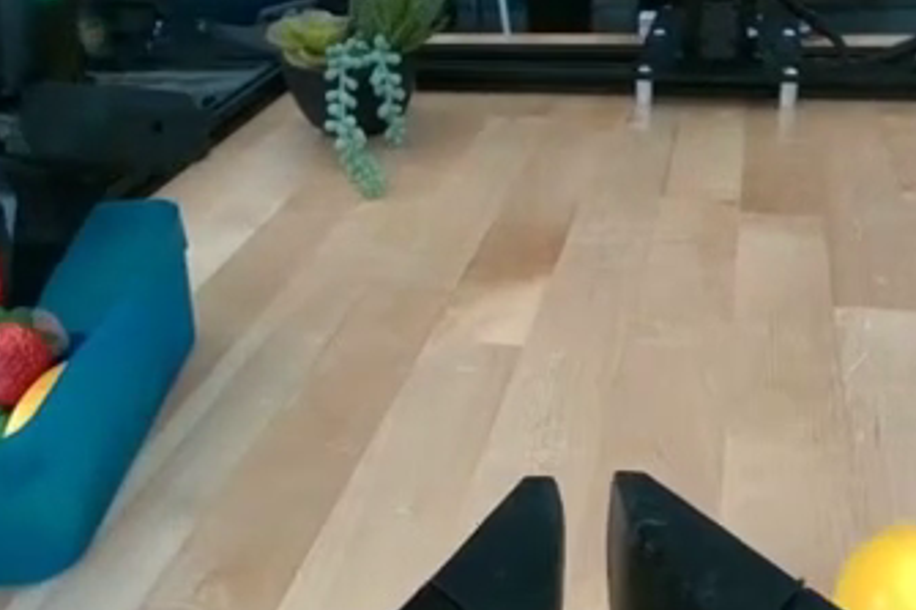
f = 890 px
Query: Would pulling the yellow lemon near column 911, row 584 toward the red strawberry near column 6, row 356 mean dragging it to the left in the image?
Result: Yes.
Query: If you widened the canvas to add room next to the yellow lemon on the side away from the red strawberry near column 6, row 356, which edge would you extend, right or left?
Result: Right.
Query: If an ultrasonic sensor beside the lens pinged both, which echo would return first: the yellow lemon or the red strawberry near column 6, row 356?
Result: The yellow lemon.
